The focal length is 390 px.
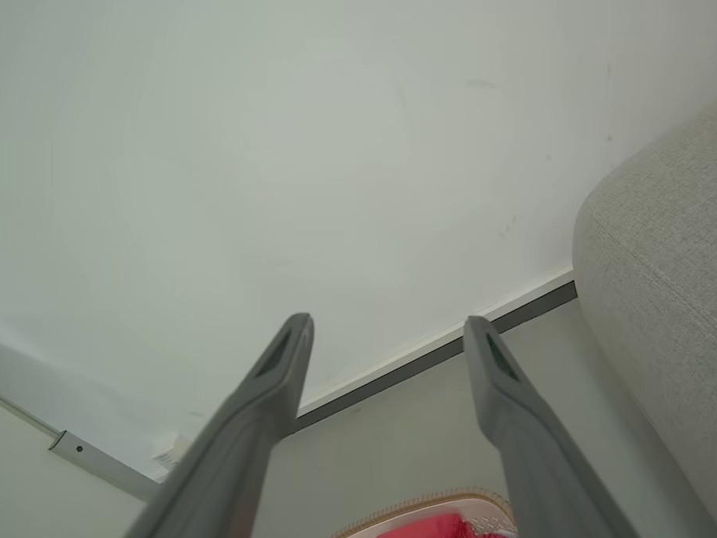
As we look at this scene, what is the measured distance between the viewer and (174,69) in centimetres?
58.4

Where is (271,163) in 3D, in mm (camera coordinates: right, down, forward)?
(-140, -168, 636)

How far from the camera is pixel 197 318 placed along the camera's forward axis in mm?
801

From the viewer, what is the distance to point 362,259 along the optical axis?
2.321 ft

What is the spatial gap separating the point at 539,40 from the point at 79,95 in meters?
0.676

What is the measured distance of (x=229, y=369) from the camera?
0.867m

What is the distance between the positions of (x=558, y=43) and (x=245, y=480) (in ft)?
2.109

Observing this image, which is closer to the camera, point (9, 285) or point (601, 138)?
point (601, 138)

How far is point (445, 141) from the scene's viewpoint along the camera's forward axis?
59.5cm

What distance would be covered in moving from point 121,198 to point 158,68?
0.230 m

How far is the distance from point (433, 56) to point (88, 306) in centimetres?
80.0

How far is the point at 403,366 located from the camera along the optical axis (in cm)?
82.4

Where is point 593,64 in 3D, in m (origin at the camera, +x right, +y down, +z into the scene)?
(0.331, -0.291, 0.525)

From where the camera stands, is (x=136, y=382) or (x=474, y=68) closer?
(x=474, y=68)

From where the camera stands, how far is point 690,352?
0.718ft

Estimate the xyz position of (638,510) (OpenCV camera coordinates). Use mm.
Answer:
(336, 290, 397)

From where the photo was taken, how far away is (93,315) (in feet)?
2.674

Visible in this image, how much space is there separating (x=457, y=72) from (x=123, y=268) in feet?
2.236

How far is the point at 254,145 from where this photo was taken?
625 millimetres

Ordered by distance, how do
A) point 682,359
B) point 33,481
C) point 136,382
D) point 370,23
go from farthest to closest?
point 136,382, point 33,481, point 370,23, point 682,359

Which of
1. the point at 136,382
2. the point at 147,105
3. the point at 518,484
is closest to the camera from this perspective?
the point at 518,484

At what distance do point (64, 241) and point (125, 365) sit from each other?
30.6 cm

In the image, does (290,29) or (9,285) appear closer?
(290,29)
